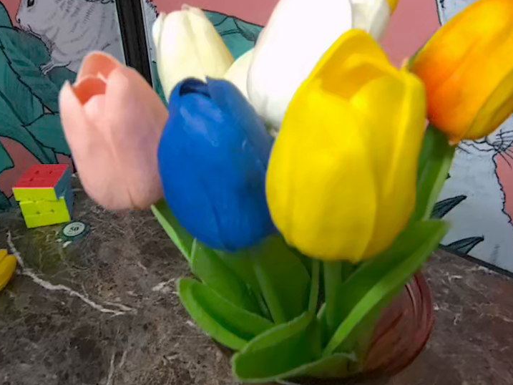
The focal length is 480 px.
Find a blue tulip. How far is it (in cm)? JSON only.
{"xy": [215, 139], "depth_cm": 11.2}
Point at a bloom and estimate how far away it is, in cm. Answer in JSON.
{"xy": [343, 159], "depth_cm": 8.6}
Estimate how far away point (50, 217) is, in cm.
62.2
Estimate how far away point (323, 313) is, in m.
0.159
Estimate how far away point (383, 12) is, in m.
0.129
